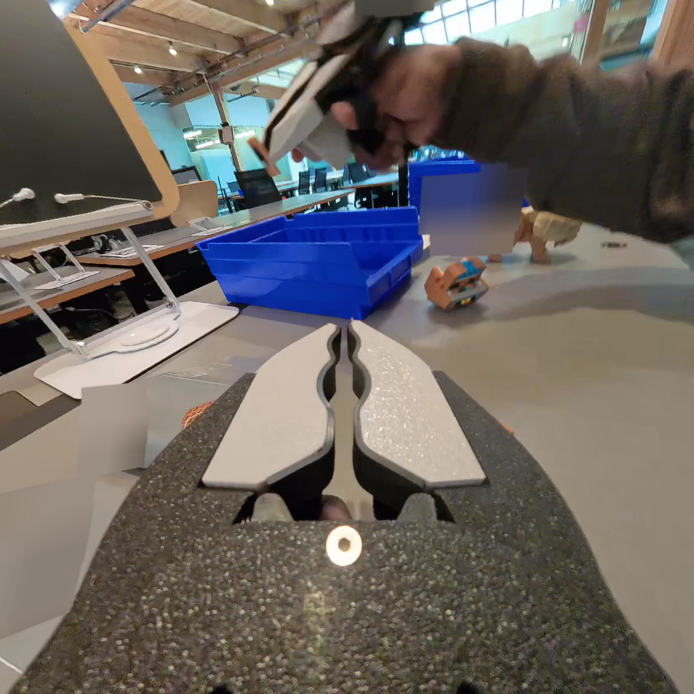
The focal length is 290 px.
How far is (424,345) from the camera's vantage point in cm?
31.3

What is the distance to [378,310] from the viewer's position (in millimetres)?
399

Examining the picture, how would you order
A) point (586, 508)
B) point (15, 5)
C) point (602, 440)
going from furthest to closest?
point (15, 5) → point (602, 440) → point (586, 508)

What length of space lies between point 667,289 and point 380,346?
0.44 m

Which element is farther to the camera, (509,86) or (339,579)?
(509,86)

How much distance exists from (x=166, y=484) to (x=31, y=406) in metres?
0.39

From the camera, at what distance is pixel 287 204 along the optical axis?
8.734ft

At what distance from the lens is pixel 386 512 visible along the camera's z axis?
6.66 inches

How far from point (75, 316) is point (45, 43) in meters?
1.28

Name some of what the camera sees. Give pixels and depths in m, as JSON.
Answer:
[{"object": "blue bin", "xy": [319, 270], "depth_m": 0.356}, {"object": "grey table", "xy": [563, 413], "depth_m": 0.214}, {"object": "small brown brick", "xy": [262, 157], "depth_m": 0.249}]

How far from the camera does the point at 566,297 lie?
361mm

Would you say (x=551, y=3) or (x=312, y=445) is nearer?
(x=312, y=445)

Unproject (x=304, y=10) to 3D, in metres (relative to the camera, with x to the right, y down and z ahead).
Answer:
(-0.726, -5.752, 4.979)

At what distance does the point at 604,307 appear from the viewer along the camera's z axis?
330 millimetres

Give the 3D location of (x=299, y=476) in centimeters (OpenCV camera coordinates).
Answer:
(-1.1, 3.0, 6.7)

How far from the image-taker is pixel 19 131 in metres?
0.33

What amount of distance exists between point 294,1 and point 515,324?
7.18 metres

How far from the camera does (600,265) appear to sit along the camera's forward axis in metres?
0.42
